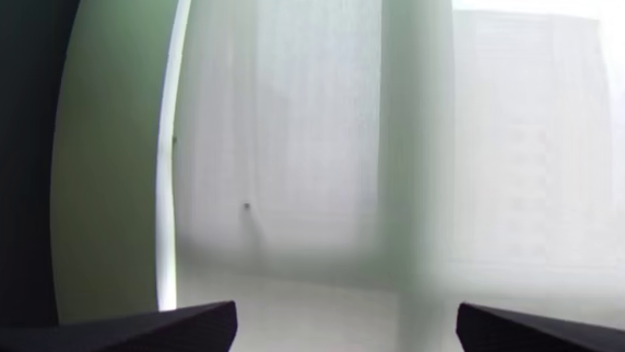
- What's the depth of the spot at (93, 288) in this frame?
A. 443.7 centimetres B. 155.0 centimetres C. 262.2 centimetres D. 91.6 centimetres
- D
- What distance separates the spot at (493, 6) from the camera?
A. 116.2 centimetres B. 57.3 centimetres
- B
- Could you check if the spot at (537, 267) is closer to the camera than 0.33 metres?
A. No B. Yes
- A
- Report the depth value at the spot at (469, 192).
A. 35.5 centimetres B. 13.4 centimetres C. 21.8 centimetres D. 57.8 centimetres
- D
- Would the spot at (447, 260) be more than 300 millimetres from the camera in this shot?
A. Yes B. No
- A
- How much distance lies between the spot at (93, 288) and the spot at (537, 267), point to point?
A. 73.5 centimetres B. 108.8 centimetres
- B
